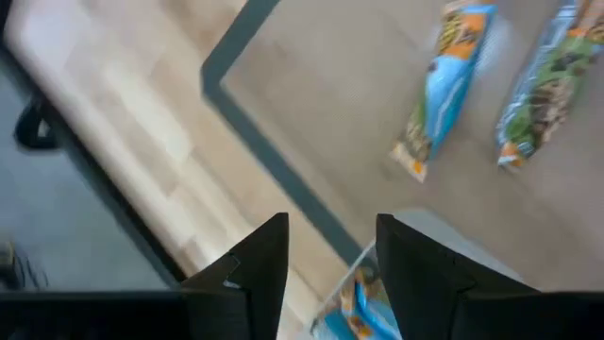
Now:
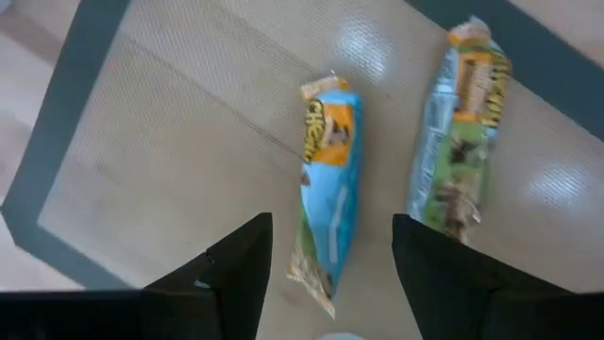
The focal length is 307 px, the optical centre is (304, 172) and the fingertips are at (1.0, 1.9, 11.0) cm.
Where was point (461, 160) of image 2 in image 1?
[563, 69]
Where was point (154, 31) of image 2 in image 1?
out of view
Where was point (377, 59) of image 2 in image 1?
out of view
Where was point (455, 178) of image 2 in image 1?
[553, 83]
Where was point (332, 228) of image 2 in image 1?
[443, 108]
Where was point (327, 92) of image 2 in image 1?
[470, 4]
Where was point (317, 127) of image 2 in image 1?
[454, 31]
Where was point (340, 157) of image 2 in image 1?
[465, 54]
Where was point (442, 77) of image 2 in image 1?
[566, 5]
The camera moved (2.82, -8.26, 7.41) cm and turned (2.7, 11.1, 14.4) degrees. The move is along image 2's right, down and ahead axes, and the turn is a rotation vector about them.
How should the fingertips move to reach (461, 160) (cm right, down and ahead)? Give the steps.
In image 1: (563, 69)
Lens distortion: small
With the camera's turn undone = (563, 69) rotated by (-2.7, -11.1, -14.4) degrees = (446, 50)
Parallax in y = 50 - 160 = -110 px
Pixels from centre = 50 - 172 = -122 px
Depth = (focal length * move down - pixels from centre * move ahead) / parallax = (307 * (-8.26) - (-122) * 7.41) / (-110) = (-2535.82 - (-904.02)) / (-110) = -1631.8 / (-110) = 14.8 cm
Right of the camera = (x - centre x) * depth / focal length = (461 - 304) * 14.8 / 307 = 7.6 cm
Down from the camera = (y - centre y) * depth / focal length = (160 - 172) * 14.8 / 307 = -0.6 cm
From the fingertips = (right, down, depth) - fingertips = (7.6, -0.6, 14.8) - (1.0, 1.9, 11.0) = (6.6, -2.5, 3.8) cm
If I closed now, would that point be between the fingertips? no
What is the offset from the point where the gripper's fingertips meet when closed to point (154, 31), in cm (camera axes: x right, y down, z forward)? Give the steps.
In image 1: out of view, so can't triangulate
Estimated depth ≈ 17.3 cm
Right of the camera ≈ -8.6 cm
Down from the camera ≈ -8.1 cm
From the fingertips = (right, down, depth) - fingertips = (-8.6, -8.1, 17.3) - (1.0, 1.9, 11.0) = (-9.6, -10.0, 6.3) cm
If I closed now, would that point be between the fingertips? no
